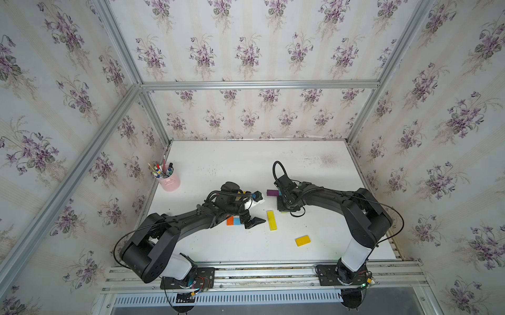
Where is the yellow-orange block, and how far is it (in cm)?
(302, 240), 83.9 cm
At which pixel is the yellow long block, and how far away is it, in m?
(272, 223), 0.884 m
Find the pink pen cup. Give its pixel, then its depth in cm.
(171, 183), 94.8 cm
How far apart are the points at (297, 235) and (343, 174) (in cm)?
45.8
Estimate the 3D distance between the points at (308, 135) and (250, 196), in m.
0.693
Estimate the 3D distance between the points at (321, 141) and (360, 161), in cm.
26.4
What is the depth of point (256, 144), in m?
1.238
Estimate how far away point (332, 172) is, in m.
1.097
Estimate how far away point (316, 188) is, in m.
0.616
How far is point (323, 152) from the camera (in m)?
1.181
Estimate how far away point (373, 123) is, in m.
1.070
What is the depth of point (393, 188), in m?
0.924
